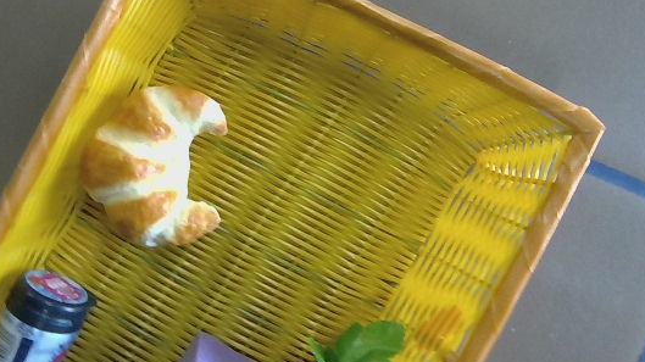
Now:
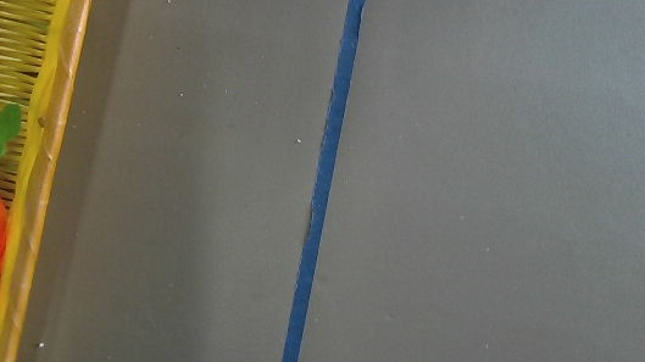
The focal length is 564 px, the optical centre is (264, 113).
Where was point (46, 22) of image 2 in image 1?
[418, 243]
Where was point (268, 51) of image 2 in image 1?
[596, 310]
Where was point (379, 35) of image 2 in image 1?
out of view
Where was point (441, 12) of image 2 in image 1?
out of view
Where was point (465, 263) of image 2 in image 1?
out of view
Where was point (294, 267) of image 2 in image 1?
out of view
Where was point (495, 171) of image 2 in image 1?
out of view
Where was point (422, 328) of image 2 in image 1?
out of view
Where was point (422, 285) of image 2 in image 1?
out of view
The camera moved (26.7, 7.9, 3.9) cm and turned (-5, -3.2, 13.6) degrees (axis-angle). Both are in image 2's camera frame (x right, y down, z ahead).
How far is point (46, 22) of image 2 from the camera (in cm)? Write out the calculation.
Same point in image 1: (418, 243)
Lens distortion: small
With the camera's turn undone = (418, 243) rotated by (5, 3.2, -13.6) degrees = (471, 151)
Parallax in x = 471 - 46 = 425 px
Pixels from centre = 471 - 264 = 207 px
Depth = (focal length * move right - pixels from centre * move ahead) / parallax = (564 * 26.7 - 207 * 3.9) / 425 = (15058.8 - 807.3) / 425 = 14251.5 / 425 = 33.5 cm
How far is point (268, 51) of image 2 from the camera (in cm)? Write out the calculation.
Same point in image 1: (596, 310)
Lens distortion: small
With the camera's turn undone = (596, 310) rotated by (5, 3.2, -13.6) degrees = (665, 175)
Parallax in x = 665 - 268 = 397 px
Pixels from centre = 665 - 264 = 401 px
Depth = (focal length * move right - pixels from centre * move ahead) / parallax = (564 * 26.7 - 401 * 3.9) / 397 = (15058.8 - 1563.9) / 397 = 13494.9 / 397 = 34.0 cm
